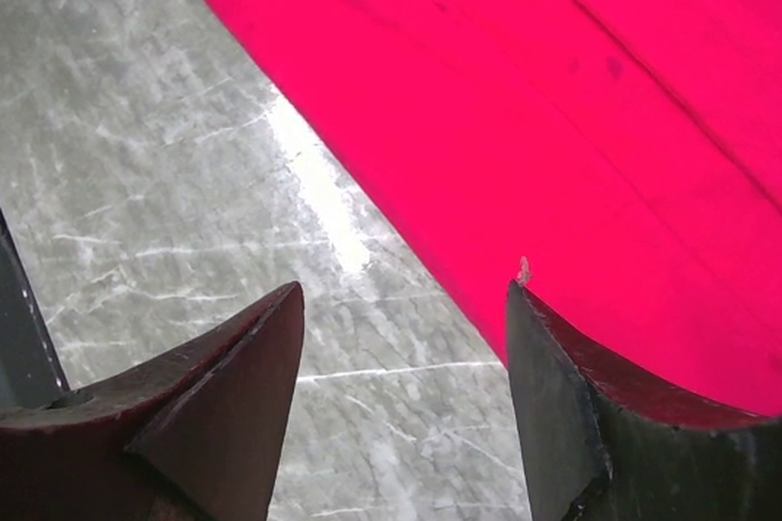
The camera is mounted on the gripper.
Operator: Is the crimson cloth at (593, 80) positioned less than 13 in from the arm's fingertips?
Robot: Yes
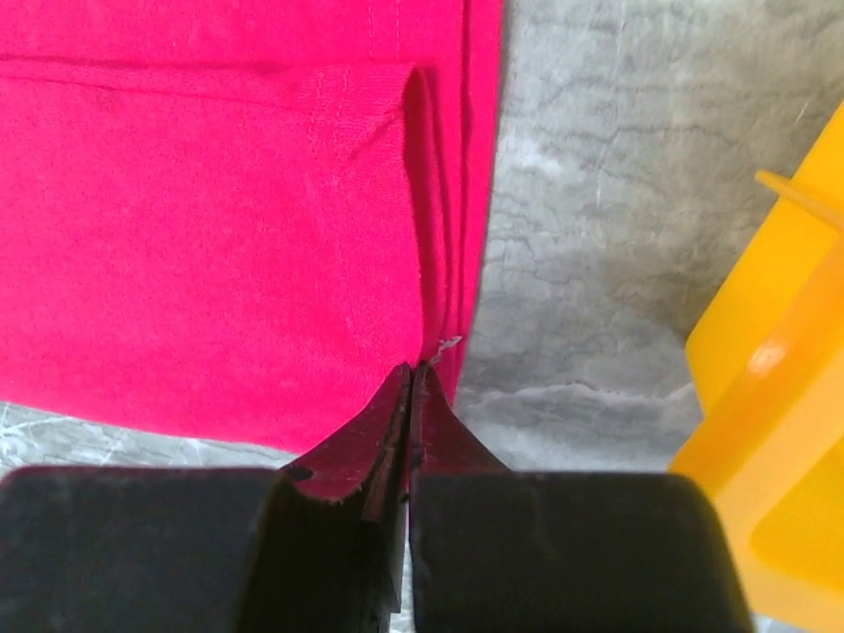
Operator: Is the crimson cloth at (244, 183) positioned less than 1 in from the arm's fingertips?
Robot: No
